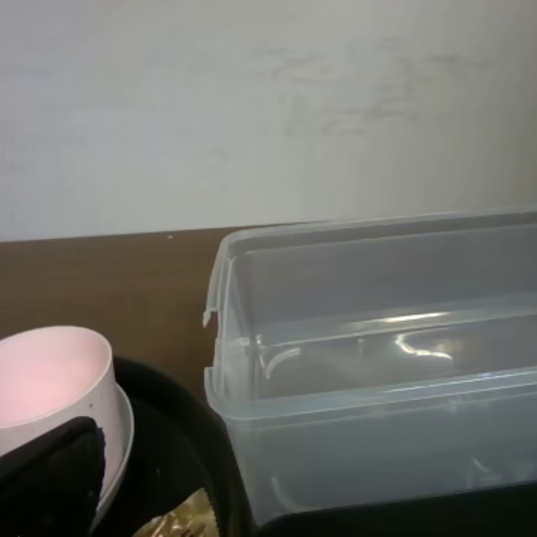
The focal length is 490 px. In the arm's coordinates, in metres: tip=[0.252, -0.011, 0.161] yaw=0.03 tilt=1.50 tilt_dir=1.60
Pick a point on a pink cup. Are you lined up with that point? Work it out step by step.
Pink cup: at (38, 381)
Spot straight below the gripper: below the image
Error right in the image ≈ -0.167 m
Error up in the image ≈ 0.137 m
Image right, in the arm's axes = (cos(yaw), sin(yaw)) = (cos(0.03), sin(0.03)) = (1.000, 0.030)
Image up, in the arm's axes = (-sin(yaw), cos(yaw)) = (-0.030, 1.000)
Move = error right × image right + error up × image up = -0.167 × (1.000, 0.030) + 0.137 × (-0.030, 1.000) = (-0.171, 0.132) m
Target = tip + move = (0.252, -0.011) + (-0.171, 0.132) = (0.081, 0.121) m
Length of the move = √((-0.171)² + 0.132²) = 0.216 m
Lined up (within 0.02 m)? 0.216 ≥ 0.02, so no
